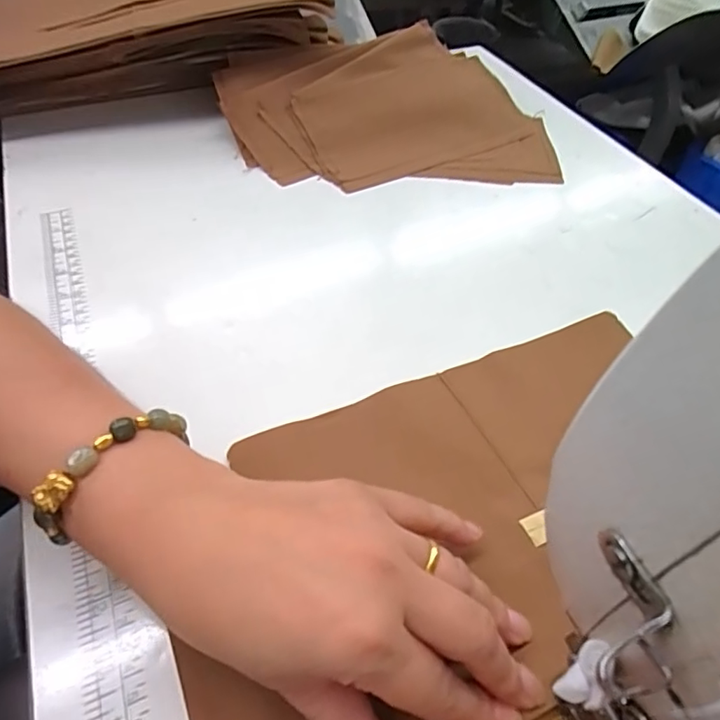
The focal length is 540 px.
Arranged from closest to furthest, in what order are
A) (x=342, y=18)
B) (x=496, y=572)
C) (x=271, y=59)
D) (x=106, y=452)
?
1. (x=106, y=452)
2. (x=496, y=572)
3. (x=271, y=59)
4. (x=342, y=18)

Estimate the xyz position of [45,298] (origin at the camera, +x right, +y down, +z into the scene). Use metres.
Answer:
(-0.209, -0.041, 0.351)

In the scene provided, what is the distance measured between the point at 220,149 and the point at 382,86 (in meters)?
0.16

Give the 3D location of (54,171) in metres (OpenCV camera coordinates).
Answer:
(-0.255, -0.157, 0.437)

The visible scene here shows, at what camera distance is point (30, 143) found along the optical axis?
458mm

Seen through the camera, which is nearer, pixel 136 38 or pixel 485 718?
pixel 485 718

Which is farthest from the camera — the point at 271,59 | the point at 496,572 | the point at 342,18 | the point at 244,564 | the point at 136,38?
the point at 342,18

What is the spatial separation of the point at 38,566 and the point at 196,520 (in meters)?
0.10

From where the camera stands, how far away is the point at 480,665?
0.20 meters

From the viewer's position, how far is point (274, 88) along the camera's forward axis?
47.8cm

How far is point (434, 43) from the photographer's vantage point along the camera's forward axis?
1.736 ft

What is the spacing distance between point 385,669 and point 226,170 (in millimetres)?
398

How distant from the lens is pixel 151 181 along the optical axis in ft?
1.44

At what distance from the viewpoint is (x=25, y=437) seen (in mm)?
217

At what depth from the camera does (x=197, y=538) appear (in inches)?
7.74

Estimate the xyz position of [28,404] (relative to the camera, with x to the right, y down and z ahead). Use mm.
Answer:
(-140, 19, 224)

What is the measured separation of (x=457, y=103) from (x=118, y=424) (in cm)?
43.3

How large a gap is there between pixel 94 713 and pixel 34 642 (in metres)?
0.04

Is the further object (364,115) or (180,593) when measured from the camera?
(364,115)

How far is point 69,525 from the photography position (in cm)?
20.8

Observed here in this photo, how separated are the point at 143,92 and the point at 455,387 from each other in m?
0.44

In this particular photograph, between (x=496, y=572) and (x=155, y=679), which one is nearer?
(x=155, y=679)

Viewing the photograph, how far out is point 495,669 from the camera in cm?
20.4
